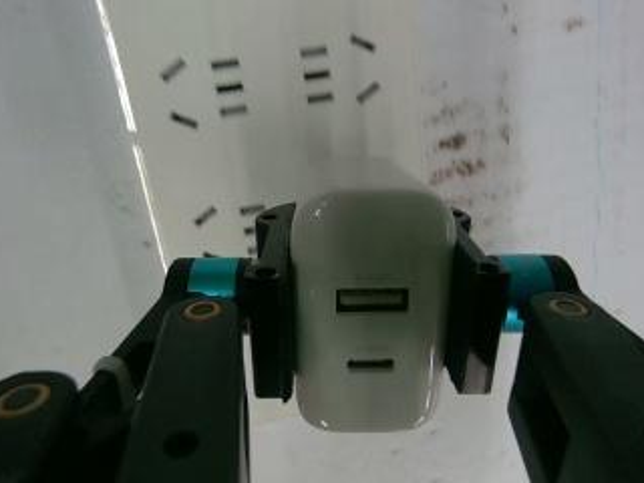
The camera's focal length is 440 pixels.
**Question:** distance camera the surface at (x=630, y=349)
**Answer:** 2.5 inches

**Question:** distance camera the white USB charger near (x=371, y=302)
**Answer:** 3.3 inches

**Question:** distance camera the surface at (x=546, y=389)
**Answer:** 2.7 inches

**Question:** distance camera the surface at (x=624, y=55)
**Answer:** 6.6 inches

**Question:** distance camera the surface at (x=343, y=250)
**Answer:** 3.2 inches

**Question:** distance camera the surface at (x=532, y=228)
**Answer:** 7.1 inches

